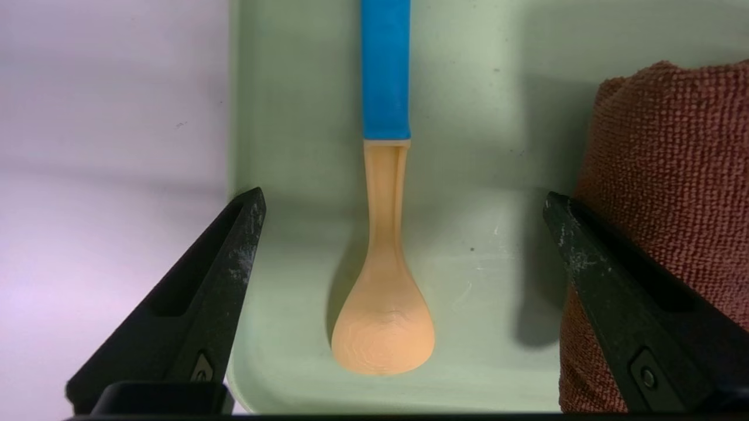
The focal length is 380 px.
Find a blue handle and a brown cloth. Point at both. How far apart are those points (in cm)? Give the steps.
Blue handle: pixel (391, 89), depth ≈ 11.6 cm
Brown cloth: pixel (664, 173), depth ≈ 9.0 cm
Offset in the image plane ≈ 7.1 cm
Depth offset = 11.6 − 9.0 = 2.6 cm
Total distance = √(offset in the image plane² + depth offset²) = √(7.1² + 2.6²) = 7.6 cm
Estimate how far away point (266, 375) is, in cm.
16.0
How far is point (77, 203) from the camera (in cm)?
13.5
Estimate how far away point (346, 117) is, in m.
0.13
